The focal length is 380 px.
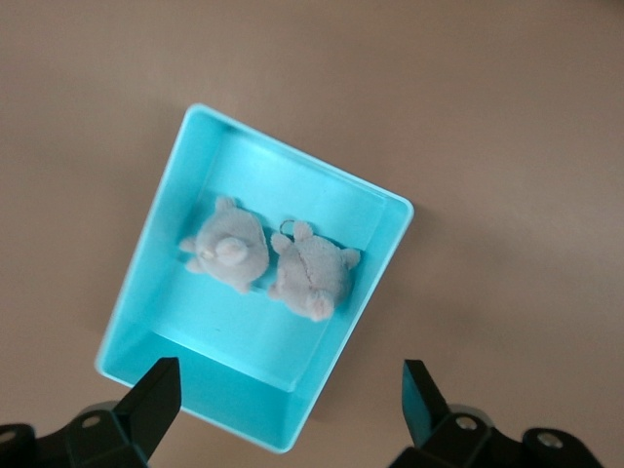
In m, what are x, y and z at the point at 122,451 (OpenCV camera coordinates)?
(-0.044, 0.049, 0.085)

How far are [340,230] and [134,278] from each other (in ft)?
0.81

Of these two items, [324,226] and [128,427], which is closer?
[128,427]

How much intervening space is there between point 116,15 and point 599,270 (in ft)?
2.18

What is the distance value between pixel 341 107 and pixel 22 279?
485 millimetres

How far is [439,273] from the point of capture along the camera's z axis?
48.3cm

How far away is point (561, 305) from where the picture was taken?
483 mm

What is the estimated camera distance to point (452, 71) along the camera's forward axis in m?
0.43

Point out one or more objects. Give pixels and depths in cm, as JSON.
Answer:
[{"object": "pale snout", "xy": [226, 253], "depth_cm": 40.2}]

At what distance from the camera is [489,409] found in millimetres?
518

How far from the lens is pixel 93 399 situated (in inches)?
21.51

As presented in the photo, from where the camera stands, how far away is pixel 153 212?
0.39 meters

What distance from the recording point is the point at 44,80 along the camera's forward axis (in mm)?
458

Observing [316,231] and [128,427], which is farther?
[316,231]

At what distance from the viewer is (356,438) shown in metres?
0.54

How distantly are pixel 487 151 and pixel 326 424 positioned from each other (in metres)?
0.42

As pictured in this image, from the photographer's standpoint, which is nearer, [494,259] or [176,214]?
[176,214]

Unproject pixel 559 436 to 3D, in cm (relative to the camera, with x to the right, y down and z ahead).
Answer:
(6.2, 5.0, 9.5)
